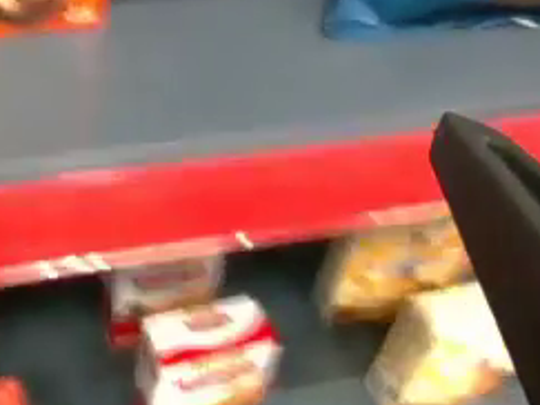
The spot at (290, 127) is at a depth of 13.1 in.
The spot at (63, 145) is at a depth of 11.6 in.
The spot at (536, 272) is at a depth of 4.1 in.
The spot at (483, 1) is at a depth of 15.4 in.
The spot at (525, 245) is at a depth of 4.2 in.
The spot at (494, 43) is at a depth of 16.1 in.
